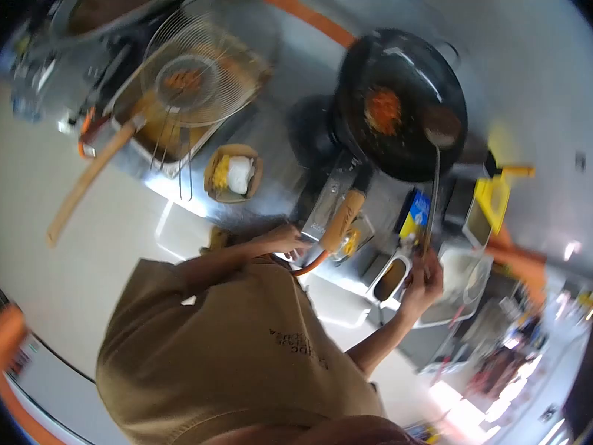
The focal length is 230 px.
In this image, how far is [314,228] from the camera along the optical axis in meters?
0.573

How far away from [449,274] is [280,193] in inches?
34.28

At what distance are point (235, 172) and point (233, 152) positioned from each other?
4.8 centimetres

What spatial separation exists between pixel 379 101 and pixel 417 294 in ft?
1.565

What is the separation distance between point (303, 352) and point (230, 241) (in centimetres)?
49.0

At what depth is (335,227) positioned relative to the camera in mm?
422

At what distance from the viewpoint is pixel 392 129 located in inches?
20.87

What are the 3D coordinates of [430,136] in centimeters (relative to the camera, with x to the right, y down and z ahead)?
(29.3, -19.1, 41.1)

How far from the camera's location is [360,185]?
442 mm

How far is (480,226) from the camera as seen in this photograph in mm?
832

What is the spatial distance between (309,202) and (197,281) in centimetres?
40.9

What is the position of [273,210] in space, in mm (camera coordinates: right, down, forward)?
(-63, -34, 623)

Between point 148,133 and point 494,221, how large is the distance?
49.56 inches

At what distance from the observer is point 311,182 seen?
66.2cm

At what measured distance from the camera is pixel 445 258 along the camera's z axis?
82.6 centimetres

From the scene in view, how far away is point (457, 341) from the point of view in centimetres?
103.8

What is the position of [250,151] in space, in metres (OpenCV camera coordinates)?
(-0.107, -0.162, 0.499)

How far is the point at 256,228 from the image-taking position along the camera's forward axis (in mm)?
638
